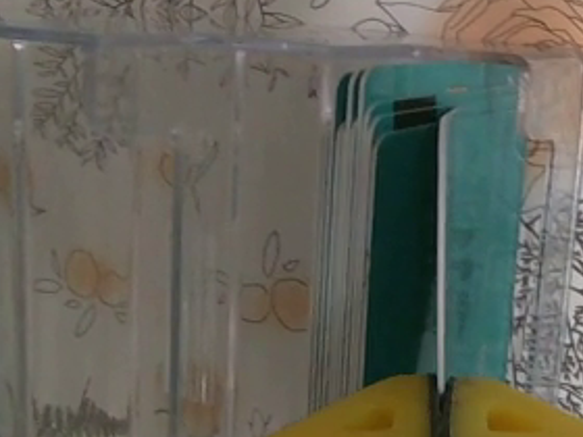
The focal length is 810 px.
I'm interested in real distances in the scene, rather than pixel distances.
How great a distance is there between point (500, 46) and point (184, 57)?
76mm

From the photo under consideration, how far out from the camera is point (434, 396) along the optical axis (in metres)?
0.085

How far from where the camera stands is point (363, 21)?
6.69 inches

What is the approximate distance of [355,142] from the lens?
11.6 cm

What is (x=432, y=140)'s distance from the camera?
0.124m

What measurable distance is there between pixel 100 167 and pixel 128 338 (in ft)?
0.146

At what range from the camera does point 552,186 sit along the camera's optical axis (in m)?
0.158

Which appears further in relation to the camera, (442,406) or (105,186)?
(105,186)

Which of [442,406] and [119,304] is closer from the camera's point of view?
[442,406]

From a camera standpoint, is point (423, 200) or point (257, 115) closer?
point (423, 200)

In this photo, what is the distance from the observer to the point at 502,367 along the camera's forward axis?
0.541 feet

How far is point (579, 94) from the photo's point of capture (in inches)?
5.95

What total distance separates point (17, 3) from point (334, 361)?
0.141 m

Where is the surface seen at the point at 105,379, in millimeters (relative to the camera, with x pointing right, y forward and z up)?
(-47, 228, -41)

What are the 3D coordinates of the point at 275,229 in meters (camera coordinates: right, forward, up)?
(-0.003, 0.192, -0.002)

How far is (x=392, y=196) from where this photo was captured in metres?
0.120

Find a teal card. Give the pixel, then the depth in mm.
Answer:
(471,248), 141 mm

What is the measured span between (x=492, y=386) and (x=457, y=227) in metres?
0.053
